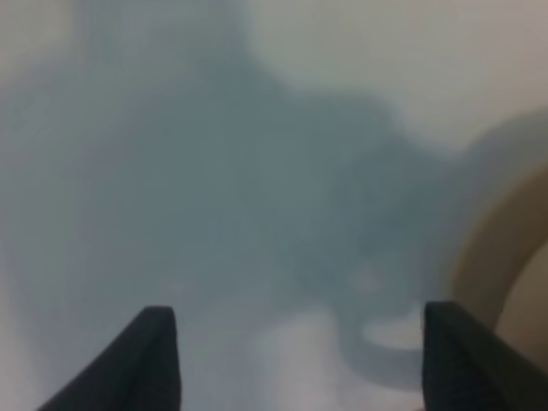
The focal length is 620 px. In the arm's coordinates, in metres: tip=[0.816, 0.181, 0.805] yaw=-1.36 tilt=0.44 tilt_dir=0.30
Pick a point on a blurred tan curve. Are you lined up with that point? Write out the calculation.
Blurred tan curve: at (519, 216)
Spot straight below the gripper: (299, 279)
Error right in the image ≈ 0.063 m
Error up in the image ≈ 0.018 m
Image right, in the arm's axes = (cos(yaw), sin(yaw)) = (cos(-1.36), sin(-1.36)) = (0.209, -0.978)
Image up, in the arm's axes = (-sin(yaw), cos(yaw)) = (0.978, 0.209)
Move = error right · image right + error up · image up = 0.063 · (0.209, -0.978) + 0.018 · (0.978, 0.209) = (0.031, -0.058) m
Goal = tip + move = (0.816, 0.181) + (0.031, -0.058) = (0.847, 0.123) m
Length of the move = √(0.031² + (-0.058)²) = 0.066 m
Lined up (within 0.02 m)? 0.066 ≥ 0.02, so no
